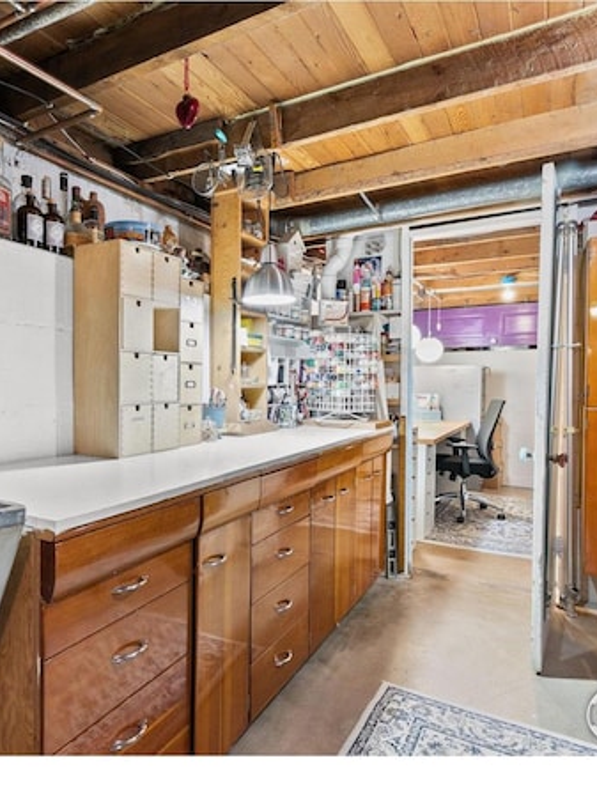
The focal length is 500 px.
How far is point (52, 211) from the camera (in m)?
1.949
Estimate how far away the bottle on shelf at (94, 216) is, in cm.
208.8
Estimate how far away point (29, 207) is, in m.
1.861
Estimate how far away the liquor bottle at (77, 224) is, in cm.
203.7
